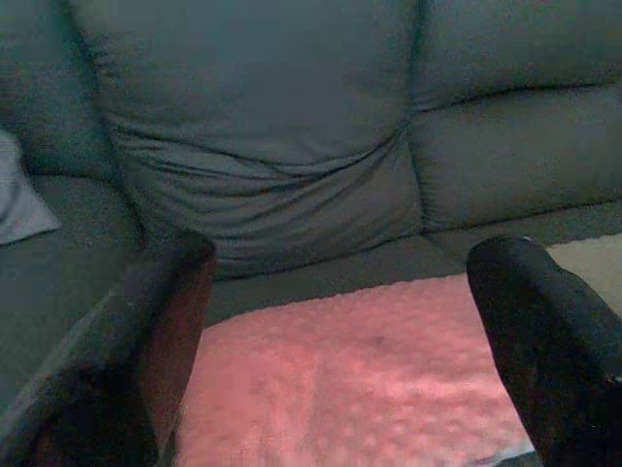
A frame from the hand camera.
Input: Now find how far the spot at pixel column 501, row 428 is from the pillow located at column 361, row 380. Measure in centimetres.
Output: 11.9 cm.
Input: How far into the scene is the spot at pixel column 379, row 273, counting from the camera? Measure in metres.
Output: 0.598 m.
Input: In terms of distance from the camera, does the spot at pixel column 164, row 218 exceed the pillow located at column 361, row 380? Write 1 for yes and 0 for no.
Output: 1
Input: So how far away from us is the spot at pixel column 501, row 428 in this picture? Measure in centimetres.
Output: 32.1 cm.
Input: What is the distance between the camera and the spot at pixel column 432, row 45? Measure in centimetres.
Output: 62.5 cm.
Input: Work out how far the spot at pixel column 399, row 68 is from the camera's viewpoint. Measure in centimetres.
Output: 60.1 cm.
